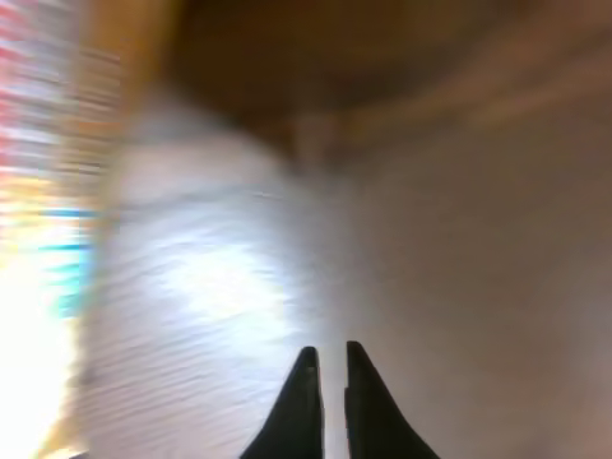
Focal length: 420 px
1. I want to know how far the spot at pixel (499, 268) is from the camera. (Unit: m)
0.150 meters
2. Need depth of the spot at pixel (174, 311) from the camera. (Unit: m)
0.140 meters
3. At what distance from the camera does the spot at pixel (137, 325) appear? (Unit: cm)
14.1 centimeters
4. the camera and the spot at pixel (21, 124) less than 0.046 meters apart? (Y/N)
N
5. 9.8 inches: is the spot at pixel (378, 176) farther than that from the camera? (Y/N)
N
